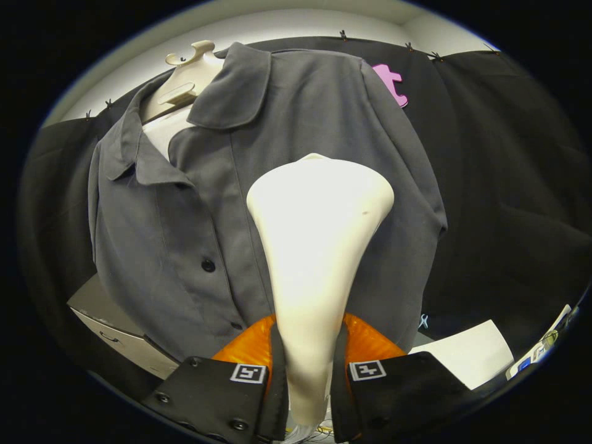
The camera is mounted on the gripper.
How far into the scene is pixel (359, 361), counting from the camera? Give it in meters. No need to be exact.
0.07
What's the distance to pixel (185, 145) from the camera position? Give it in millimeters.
155
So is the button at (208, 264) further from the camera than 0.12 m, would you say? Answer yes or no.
yes
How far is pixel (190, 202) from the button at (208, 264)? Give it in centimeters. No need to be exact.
8
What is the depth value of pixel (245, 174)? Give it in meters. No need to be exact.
0.17
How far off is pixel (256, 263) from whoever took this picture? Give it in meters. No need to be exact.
0.19
